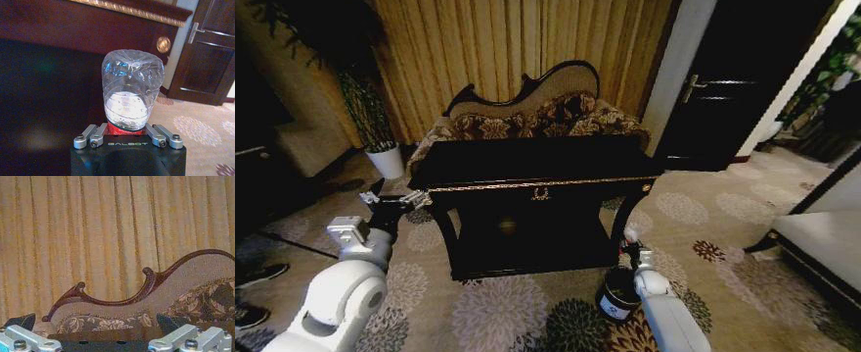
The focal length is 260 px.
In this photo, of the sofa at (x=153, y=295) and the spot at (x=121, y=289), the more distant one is the spot at (x=121, y=289).
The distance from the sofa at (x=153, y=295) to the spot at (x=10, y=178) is 187 centimetres.
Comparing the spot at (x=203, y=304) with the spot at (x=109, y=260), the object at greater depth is the spot at (x=109, y=260).
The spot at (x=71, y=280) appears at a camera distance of 263 centimetres.
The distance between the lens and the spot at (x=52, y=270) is 262 centimetres.
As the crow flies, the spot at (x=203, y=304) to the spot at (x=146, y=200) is 123 centimetres.
